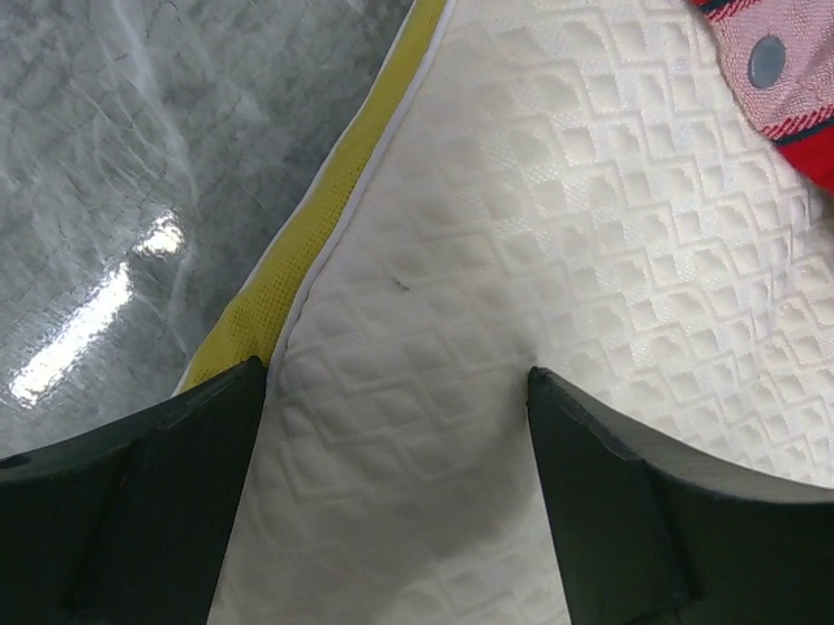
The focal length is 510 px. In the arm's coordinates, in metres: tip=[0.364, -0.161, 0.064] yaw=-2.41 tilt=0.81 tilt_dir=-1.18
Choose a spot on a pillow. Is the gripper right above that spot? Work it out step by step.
Pillow: pixel (547, 249)
Going straight down, the gripper lands at: (394, 376)
Gap right in the picture ≈ 0.040 m
Gap up in the picture ≈ 0.038 m
Picture right, in the arm's axes = (cos(yaw), sin(yaw)) = (cos(-2.41), sin(-2.41)) = (-0.744, -0.668)
Picture up, in the arm's axes = (-sin(yaw), cos(yaw)) = (0.668, -0.744)
Move = gap right · picture right + gap up · picture up = 0.040 · (-0.744, -0.668) + 0.038 · (0.668, -0.744) = (-0.004, -0.055) m
Target = tip + move = (0.364, -0.161) + (-0.004, -0.055) = (0.360, -0.216) m
Length of the move = √((-0.004)² + (-0.055)²) = 0.055 m
Lined up (within 0.02 m)? 0.055 ≥ 0.02, so no
